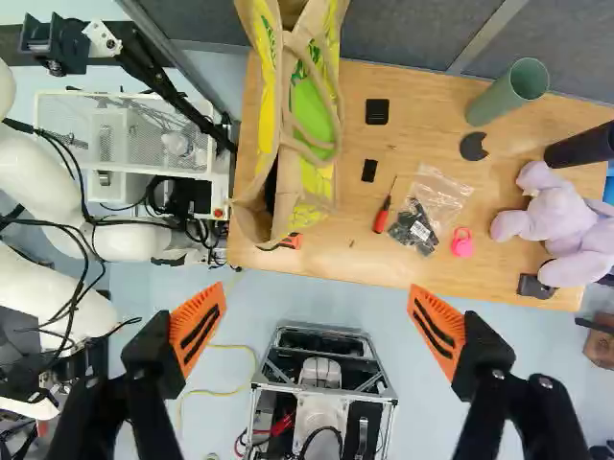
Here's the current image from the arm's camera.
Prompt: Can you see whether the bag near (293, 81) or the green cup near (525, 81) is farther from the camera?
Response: green cup

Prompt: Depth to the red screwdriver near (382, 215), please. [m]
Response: 0.62

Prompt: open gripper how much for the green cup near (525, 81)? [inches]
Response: 3

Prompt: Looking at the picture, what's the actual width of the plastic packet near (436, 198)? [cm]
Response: 15

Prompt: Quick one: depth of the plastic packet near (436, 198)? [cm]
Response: 63

